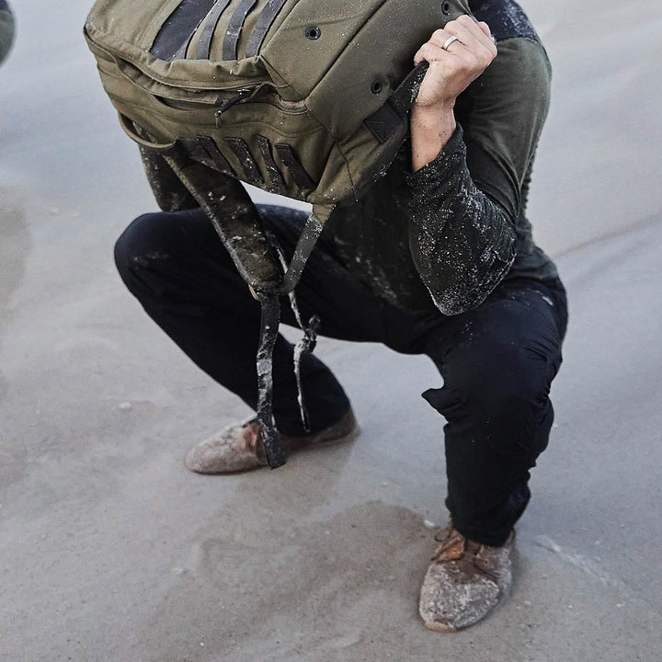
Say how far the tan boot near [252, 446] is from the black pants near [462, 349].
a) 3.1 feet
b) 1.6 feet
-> b
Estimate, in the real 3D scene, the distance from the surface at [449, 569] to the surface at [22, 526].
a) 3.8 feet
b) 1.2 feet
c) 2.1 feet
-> c
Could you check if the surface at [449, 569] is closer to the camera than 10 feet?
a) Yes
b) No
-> a
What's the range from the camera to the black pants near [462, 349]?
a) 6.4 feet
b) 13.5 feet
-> a
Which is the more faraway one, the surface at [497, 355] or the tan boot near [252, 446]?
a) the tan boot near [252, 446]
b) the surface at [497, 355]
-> a
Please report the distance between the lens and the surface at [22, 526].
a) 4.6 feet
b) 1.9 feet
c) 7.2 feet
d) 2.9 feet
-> c
